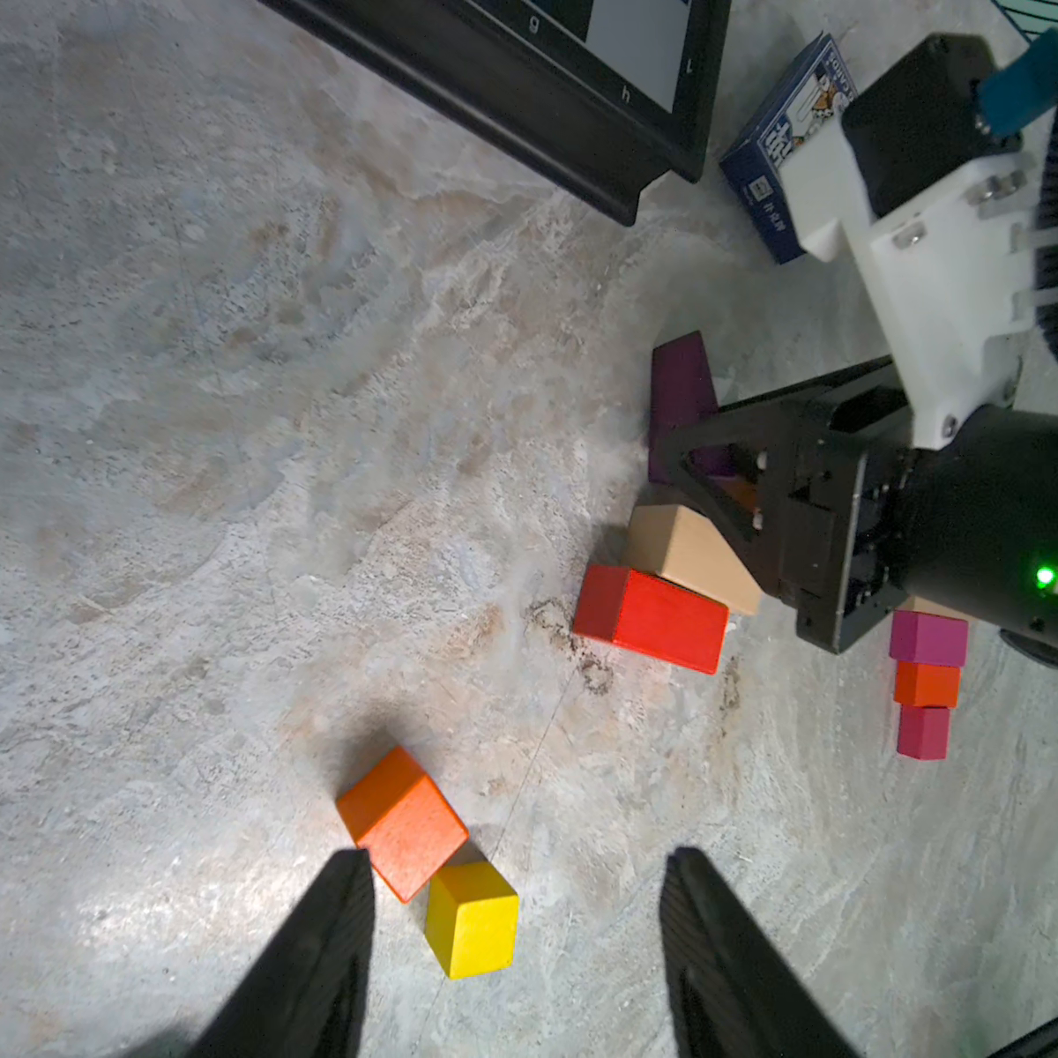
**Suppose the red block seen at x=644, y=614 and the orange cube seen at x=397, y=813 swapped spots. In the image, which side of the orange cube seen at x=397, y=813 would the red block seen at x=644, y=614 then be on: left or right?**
left

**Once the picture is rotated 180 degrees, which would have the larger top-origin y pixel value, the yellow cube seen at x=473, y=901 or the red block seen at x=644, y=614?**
the red block

